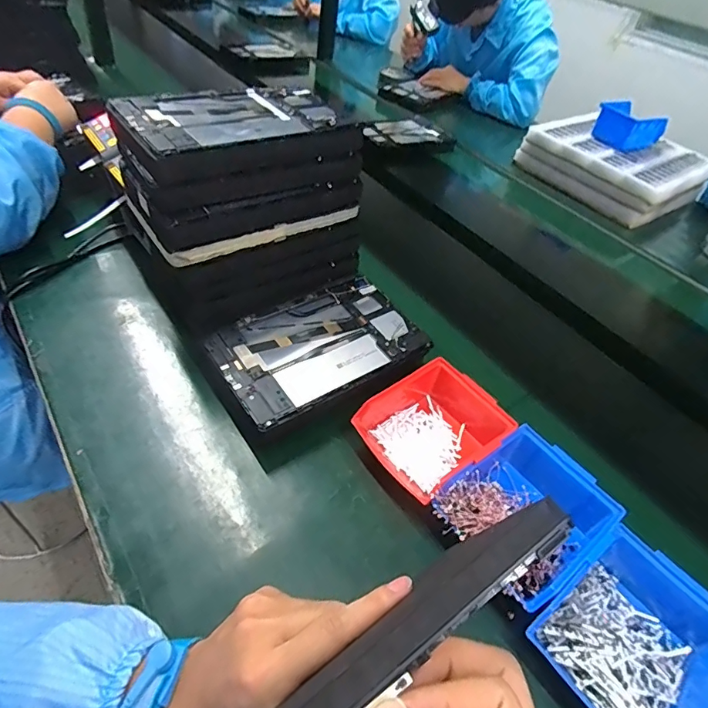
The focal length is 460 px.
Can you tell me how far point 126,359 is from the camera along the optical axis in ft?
1.833

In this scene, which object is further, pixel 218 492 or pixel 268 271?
pixel 268 271

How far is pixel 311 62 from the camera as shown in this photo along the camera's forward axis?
1.453 m

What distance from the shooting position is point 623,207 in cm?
97.1

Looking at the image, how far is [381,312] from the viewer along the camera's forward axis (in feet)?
1.954

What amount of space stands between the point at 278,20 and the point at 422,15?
2.886 feet

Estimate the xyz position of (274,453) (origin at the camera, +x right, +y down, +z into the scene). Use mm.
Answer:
(-84, 105, 478)

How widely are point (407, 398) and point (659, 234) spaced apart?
860 mm

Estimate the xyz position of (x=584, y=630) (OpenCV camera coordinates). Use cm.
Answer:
(19.7, 23.7, 39.1)

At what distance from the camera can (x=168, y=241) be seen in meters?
0.460

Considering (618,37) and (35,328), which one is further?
(618,37)

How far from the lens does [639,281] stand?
3.518 feet

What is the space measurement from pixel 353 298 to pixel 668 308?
890 mm

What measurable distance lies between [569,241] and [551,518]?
1.077 metres

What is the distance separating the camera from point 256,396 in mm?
478

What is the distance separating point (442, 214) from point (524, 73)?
56.8 centimetres

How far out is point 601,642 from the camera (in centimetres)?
38.6

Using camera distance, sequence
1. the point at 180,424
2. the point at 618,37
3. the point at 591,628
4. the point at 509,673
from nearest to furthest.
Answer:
1. the point at 509,673
2. the point at 591,628
3. the point at 180,424
4. the point at 618,37

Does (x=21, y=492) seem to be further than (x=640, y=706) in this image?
Yes

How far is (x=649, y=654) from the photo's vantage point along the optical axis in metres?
0.389

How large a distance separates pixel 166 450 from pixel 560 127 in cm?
112.4

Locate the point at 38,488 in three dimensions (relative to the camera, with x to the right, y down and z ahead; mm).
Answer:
(-564, 241, 817)

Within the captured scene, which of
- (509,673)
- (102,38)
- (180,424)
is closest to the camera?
(509,673)
